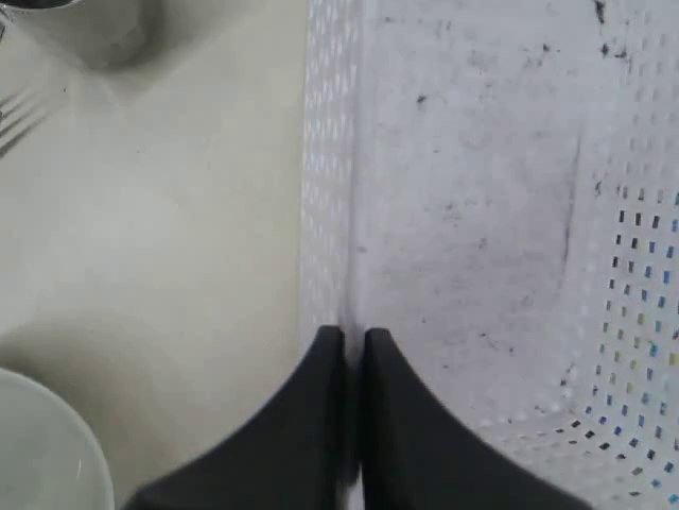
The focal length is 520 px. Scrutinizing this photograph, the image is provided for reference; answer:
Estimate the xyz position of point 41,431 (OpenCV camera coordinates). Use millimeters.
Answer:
(-154, 102, 274)

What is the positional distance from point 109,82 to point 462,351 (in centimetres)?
22.8

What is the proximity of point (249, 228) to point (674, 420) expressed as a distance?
8.54 inches

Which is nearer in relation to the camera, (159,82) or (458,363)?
(458,363)

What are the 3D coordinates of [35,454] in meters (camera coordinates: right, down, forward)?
(-0.158, 0.114, 0.274)

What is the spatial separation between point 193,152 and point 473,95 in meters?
0.15

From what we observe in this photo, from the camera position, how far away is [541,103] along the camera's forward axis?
24.3 centimetres

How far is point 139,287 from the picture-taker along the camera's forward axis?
282mm

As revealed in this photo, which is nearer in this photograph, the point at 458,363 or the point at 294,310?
the point at 458,363

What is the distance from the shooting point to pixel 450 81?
227 millimetres

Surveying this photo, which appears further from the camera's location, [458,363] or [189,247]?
[189,247]

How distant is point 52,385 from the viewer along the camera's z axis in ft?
0.90

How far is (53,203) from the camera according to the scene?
0.28 m

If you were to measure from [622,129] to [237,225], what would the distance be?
0.651 ft

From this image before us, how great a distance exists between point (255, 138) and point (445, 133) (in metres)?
0.11

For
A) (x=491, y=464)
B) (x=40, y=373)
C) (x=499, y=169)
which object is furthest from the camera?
(x=40, y=373)

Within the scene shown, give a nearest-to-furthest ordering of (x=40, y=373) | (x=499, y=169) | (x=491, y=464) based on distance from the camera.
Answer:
(x=491, y=464) → (x=499, y=169) → (x=40, y=373)

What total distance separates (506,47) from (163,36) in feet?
0.58

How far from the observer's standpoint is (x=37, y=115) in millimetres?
274

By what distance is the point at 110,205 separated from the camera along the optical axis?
279mm

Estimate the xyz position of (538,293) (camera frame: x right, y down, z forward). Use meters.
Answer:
(0.099, 0.029, 0.261)

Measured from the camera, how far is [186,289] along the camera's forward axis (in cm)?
28.5

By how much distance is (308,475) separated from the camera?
6.1 centimetres
